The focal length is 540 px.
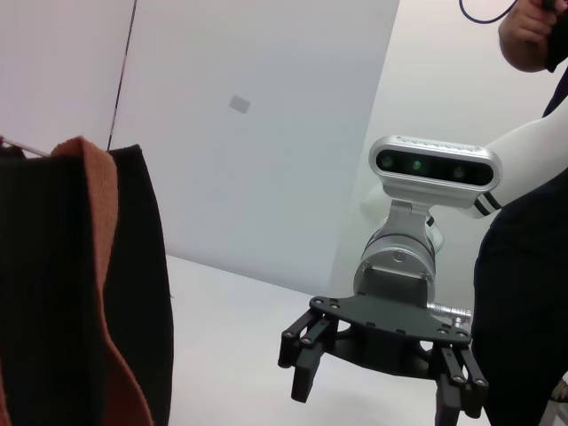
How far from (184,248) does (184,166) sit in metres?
0.14

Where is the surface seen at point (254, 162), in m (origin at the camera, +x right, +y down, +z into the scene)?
(-0.038, -0.085, 0.869)

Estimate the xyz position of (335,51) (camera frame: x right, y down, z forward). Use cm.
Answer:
(8.9, -25.2, 83.7)

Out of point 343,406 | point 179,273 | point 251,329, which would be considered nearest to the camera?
point 343,406

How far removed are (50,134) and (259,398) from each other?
501 mm

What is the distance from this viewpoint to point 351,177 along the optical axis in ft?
2.80

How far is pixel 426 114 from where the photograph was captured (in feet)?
5.50

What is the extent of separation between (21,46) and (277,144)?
1.244 feet

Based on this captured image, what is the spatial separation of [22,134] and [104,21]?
0.22 m

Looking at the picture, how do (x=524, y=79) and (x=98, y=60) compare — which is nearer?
(x=98, y=60)

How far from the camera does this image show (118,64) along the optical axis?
88.1 centimetres

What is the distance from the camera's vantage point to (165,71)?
0.88 meters

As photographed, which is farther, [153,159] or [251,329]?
[153,159]

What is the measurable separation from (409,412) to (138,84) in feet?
2.11

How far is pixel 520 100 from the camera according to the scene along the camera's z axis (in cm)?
166.8

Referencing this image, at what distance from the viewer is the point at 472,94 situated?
5.453 ft

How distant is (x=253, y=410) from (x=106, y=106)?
1.958 feet

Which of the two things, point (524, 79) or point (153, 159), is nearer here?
point (153, 159)

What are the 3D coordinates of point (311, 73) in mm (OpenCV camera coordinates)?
(53, -222, 844)

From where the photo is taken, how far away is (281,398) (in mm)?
493

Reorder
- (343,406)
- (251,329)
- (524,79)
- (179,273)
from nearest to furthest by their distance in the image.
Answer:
(343,406), (251,329), (179,273), (524,79)

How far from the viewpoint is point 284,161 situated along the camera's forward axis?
2.829ft

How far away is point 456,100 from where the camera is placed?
5.469 feet
